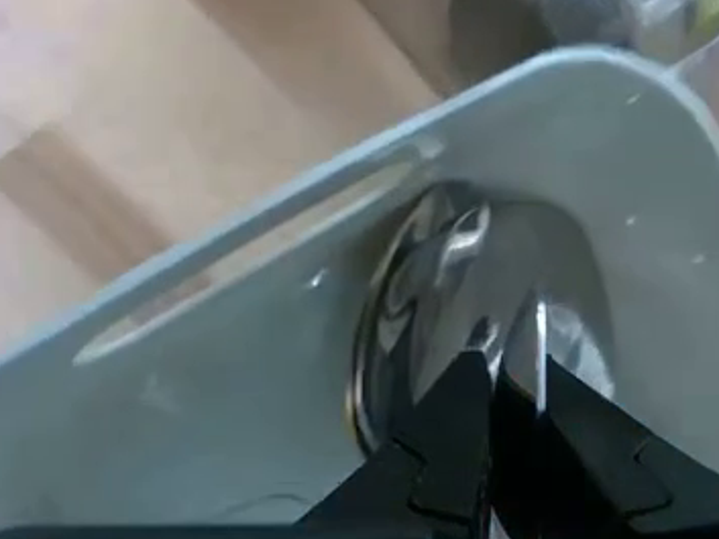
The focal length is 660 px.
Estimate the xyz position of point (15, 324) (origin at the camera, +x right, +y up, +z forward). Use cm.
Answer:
(-7.4, -1.2, 15.6)

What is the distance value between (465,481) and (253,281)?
9.9 centimetres

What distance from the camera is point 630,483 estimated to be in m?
0.06

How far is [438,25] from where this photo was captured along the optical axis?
175mm

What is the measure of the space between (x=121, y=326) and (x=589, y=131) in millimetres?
107

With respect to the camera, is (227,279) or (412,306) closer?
(412,306)

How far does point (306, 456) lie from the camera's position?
0.522 feet

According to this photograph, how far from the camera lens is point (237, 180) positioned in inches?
6.59

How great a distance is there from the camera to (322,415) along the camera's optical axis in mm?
159

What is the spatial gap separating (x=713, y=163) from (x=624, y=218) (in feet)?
0.06

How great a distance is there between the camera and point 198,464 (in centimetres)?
15.5

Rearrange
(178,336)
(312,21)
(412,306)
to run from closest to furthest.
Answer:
(412,306), (178,336), (312,21)

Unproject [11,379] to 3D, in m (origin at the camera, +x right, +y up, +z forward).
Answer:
(-0.071, -0.023, 0.148)

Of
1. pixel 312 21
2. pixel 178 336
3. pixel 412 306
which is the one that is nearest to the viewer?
pixel 412 306

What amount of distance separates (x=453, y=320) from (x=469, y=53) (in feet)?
0.29

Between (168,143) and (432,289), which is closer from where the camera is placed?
(432,289)

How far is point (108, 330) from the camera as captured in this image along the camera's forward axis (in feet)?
0.50

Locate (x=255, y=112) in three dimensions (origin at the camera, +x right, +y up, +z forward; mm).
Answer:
(-25, 39, 170)

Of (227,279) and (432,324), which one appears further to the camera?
(227,279)

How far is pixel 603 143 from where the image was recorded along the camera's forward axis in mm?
110

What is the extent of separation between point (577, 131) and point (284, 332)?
81 millimetres

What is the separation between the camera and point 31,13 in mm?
164

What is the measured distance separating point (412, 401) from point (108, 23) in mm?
118
